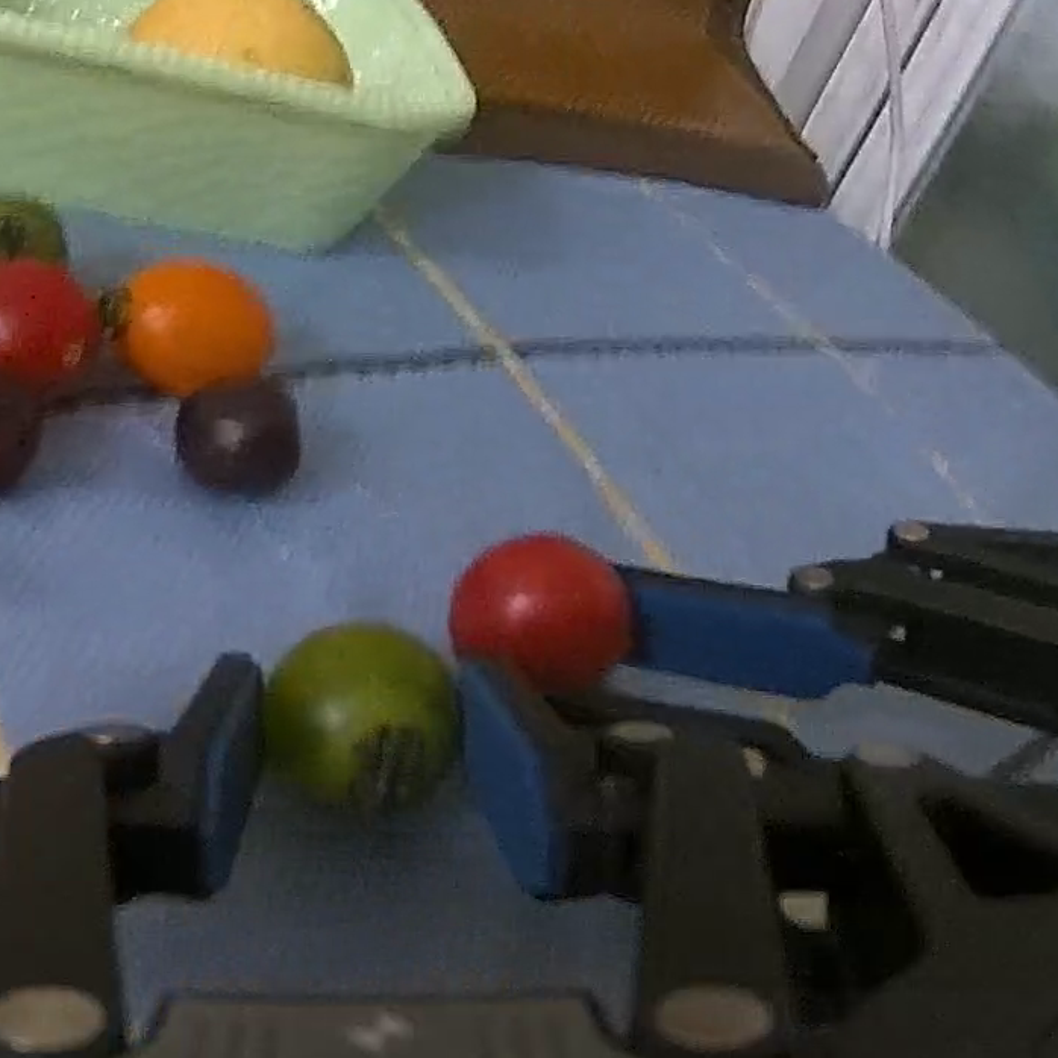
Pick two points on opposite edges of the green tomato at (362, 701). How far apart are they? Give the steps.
Real size ≈ 2.6 cm
Edge pixels: (362, 622), (362, 813)
Size in the image = 813 - 622 = 191 px
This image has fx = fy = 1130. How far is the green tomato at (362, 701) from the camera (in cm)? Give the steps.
Depth = focal length × real size / size in the image = 1130 × 2.6 / 191 = 15.4 cm
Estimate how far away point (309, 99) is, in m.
0.257
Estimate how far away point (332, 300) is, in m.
0.287
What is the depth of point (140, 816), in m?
0.098
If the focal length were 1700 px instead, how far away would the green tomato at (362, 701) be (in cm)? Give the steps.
Depth = focal length × real size / size in the image = 1700 × 2.6 / 191 = 23.1 cm
